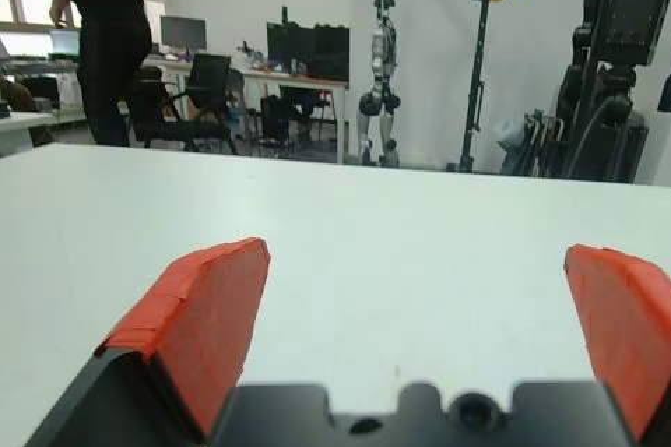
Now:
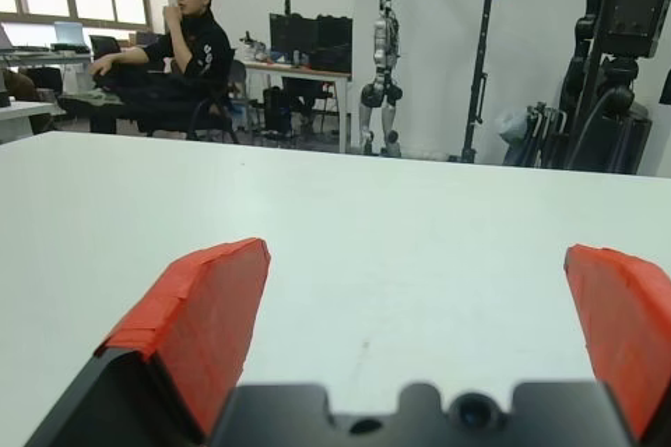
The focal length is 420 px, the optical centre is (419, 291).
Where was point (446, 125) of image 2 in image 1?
[444, 132]
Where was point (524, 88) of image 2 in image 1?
[521, 96]
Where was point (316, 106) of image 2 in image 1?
[314, 115]
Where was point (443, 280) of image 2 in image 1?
[462, 296]
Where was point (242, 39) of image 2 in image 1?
[239, 48]
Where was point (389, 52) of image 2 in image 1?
[387, 61]
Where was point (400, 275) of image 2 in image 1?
[417, 292]
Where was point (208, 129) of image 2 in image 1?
[206, 137]
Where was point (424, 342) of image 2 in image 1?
[450, 365]
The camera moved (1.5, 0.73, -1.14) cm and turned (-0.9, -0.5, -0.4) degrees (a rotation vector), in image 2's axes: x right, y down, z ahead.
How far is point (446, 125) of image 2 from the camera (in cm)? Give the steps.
Match in image 1: (444, 132)
Lens distortion: small
With the camera's turn undone = (444, 132) rotated by (0.9, 0.5, 0.4) degrees = (449, 125)
Parallax in x = 449 - 446 = 3 px, too small to triangulate
Estimated depth: about 279.8 cm
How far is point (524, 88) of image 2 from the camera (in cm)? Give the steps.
Match in image 1: (521, 96)
Lens distortion: small
With the camera's turn undone = (521, 96) rotated by (0.9, 0.5, 0.4) degrees = (527, 88)
Parallax in x = 527 - 524 = 3 px, too small to triangulate
Estimated depth: about 265.0 cm
